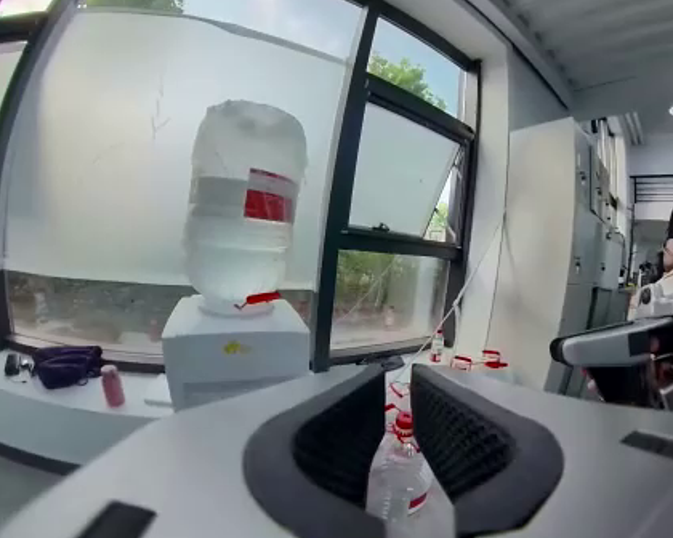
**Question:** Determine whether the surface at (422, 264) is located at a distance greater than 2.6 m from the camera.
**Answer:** No.

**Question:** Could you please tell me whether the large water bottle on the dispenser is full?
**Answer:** No, it is only partly full.

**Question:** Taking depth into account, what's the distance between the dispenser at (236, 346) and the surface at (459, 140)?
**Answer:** 1.68 m.

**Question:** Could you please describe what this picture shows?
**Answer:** A gripper with dark, textured fingers is positioned around a clear plastic bottle with a red cap, in a room with large windows, a white water dispenser topped by a big water bottle, and pale lockers to the right.

